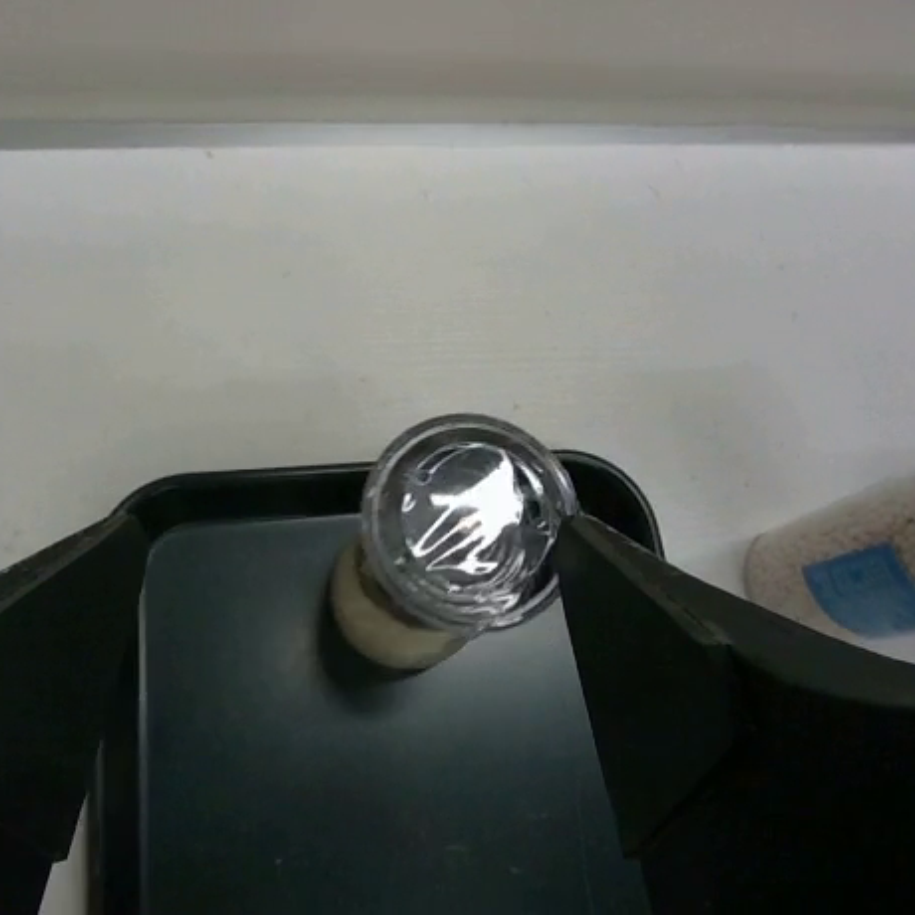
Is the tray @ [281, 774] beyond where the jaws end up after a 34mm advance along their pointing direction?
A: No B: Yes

A

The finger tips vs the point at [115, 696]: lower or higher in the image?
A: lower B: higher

B

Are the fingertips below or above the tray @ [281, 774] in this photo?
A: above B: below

A

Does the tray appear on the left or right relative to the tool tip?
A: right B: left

B

